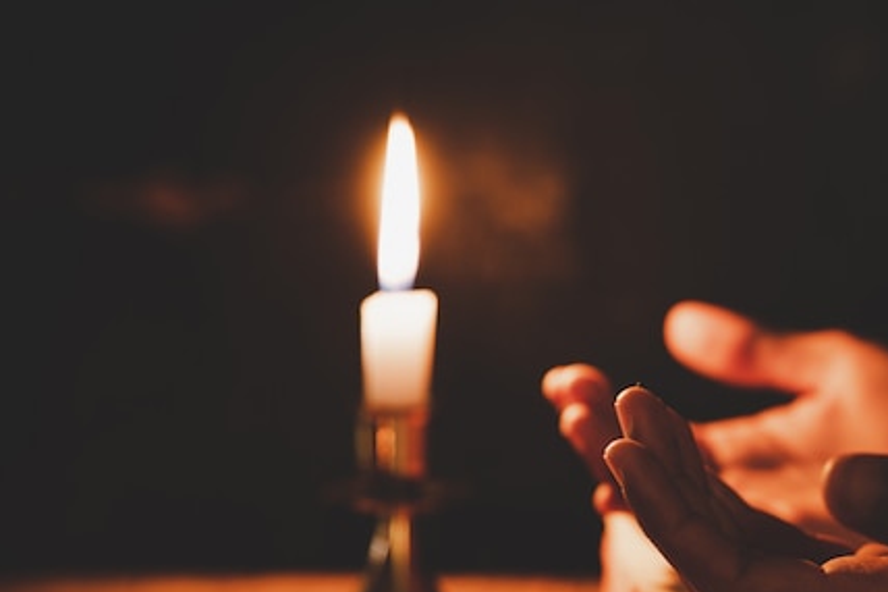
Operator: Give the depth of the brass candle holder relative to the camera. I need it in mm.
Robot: 539 millimetres.
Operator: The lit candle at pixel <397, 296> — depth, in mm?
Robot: 524 millimetres.
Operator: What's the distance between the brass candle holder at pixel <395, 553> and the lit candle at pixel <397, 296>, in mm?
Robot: 76 millimetres.
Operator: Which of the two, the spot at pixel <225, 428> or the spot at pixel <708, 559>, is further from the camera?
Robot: The spot at pixel <225, 428>.
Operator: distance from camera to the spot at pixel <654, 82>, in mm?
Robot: 665 millimetres.
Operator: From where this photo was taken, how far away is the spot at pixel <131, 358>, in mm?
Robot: 658 millimetres.
